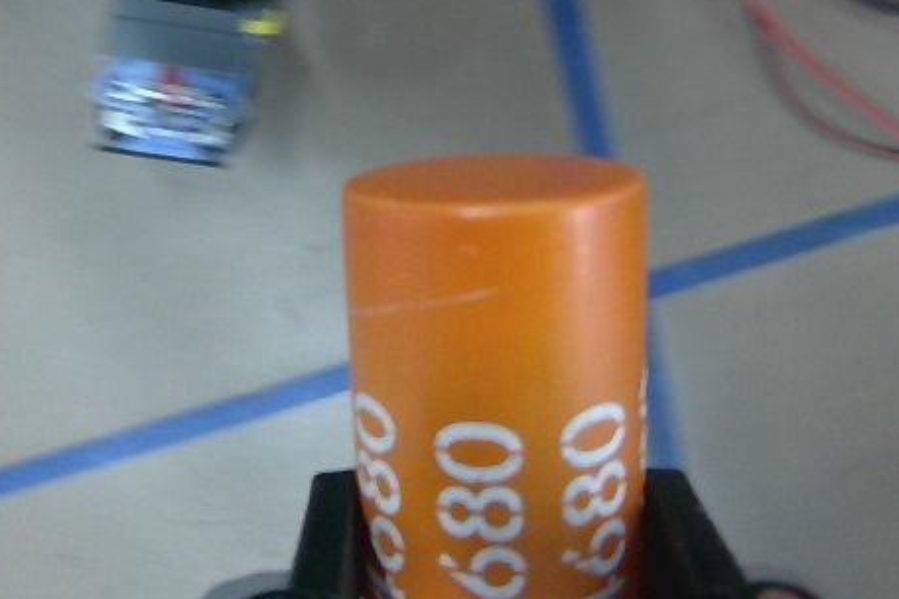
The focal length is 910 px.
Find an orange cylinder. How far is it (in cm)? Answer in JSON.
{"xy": [495, 274], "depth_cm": 11.6}
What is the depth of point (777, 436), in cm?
30.0
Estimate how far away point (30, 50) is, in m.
0.242
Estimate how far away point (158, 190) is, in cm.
25.7
